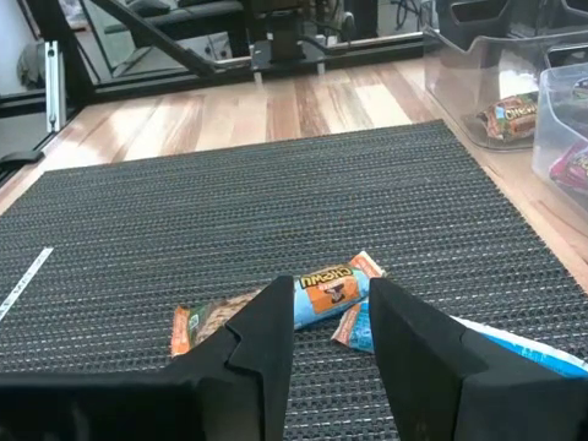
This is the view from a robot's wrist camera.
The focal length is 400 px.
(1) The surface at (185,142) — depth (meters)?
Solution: Around 0.517 m
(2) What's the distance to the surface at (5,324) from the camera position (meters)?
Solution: Around 0.286 m
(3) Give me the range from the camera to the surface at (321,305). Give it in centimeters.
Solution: Around 24.2 cm
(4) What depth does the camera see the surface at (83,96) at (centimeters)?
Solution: Around 70.2 cm
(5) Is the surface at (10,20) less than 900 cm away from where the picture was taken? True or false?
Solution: True
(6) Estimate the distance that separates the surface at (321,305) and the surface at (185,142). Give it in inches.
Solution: Around 13.8 in
